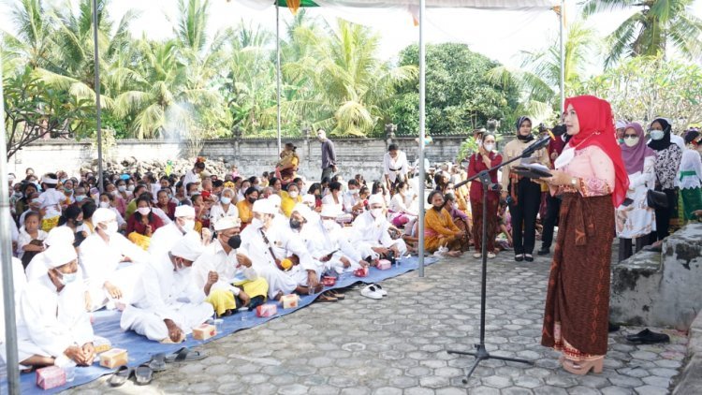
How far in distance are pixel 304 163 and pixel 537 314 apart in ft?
53.2

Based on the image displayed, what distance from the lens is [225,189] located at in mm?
8922

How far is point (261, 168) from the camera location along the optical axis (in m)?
22.7

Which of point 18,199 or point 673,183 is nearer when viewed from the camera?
point 673,183

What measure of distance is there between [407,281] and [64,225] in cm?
395

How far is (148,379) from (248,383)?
0.66m

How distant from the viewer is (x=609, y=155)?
3.84m

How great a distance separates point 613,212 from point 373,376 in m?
1.93

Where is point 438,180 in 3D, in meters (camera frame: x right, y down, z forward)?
(1.43, -0.28, 9.62)

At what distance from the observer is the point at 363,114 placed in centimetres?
2184

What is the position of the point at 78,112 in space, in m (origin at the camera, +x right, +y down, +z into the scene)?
(-4.48, -1.39, 9.62)

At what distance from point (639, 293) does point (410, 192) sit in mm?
6973

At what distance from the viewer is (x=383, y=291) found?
605 cm

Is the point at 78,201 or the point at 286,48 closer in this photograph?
the point at 78,201

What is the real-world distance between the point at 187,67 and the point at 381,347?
2283cm

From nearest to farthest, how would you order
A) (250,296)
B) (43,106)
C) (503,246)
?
(250,296) → (503,246) → (43,106)

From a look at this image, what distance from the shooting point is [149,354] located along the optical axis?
441 cm

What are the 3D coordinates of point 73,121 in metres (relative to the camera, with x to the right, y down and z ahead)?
(-4.79, -1.32, 10.13)

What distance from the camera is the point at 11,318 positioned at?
119 inches

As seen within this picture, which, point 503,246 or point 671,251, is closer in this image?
point 671,251

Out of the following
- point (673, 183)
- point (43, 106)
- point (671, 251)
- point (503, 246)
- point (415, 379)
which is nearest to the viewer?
point (415, 379)

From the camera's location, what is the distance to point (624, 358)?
4.13 m

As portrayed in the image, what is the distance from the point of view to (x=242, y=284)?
18.8 feet
